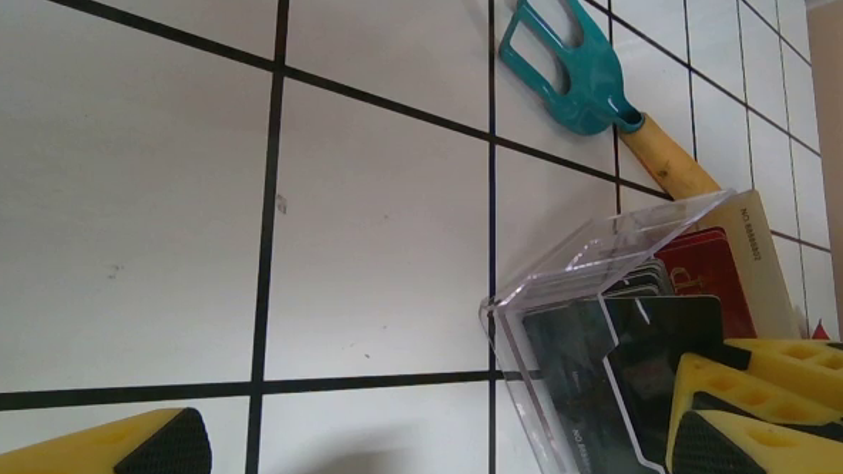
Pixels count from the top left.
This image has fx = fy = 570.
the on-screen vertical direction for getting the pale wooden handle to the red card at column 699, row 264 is down
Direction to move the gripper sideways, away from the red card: left.
